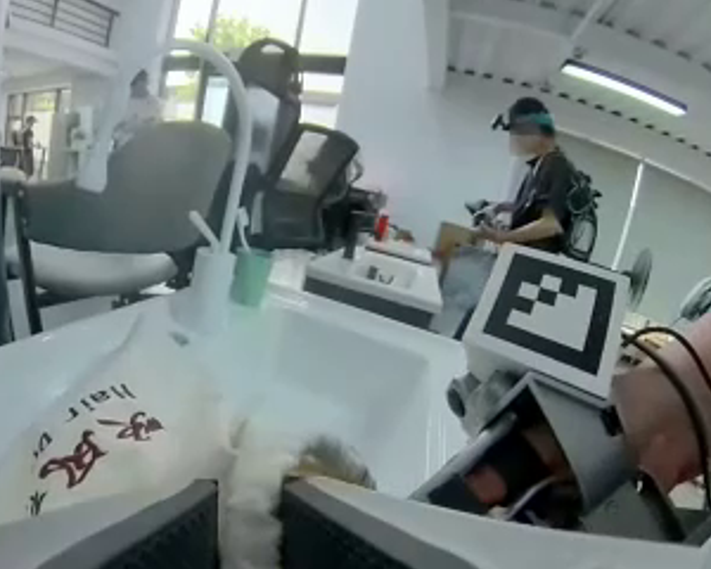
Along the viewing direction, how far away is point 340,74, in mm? about 4798 mm
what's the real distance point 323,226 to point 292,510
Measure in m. about 2.009 m
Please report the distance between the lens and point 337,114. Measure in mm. about 4636 mm
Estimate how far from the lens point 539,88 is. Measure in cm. about 416.7 cm
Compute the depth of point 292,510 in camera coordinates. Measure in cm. about 9.3 cm
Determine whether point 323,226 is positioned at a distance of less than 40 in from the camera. no
